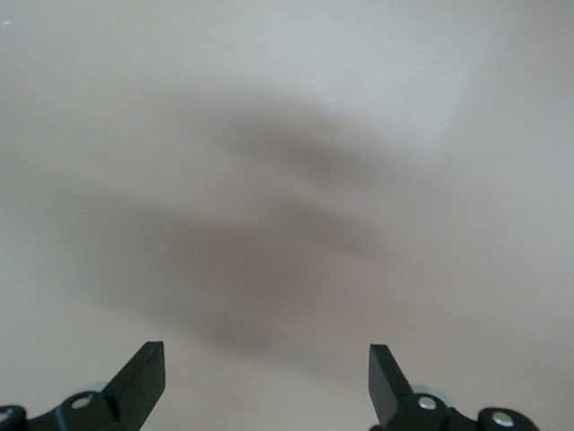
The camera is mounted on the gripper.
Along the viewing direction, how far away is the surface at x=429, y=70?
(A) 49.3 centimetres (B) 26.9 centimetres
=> B
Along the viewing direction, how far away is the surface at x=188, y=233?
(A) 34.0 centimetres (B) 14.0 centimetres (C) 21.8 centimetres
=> A
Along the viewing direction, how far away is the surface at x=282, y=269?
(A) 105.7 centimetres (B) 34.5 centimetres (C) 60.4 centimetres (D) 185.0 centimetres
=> B
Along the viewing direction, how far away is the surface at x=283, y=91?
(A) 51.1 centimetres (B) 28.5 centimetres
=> B
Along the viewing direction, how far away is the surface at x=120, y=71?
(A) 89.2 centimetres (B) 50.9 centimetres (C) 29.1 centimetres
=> C
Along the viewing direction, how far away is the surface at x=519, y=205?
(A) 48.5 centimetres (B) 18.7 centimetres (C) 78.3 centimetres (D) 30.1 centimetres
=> D
